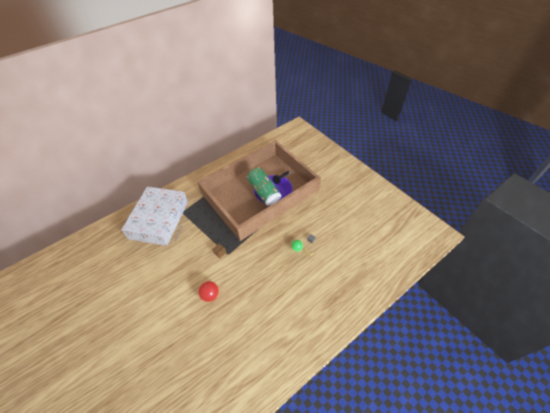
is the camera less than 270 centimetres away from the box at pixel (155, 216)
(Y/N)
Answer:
Y
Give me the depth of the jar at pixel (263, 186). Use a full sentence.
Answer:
The camera sees the jar at pixel (263, 186) at a depth of 120.5 centimetres.
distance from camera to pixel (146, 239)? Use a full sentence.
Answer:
The camera is separated from pixel (146, 239) by 117.8 centimetres.
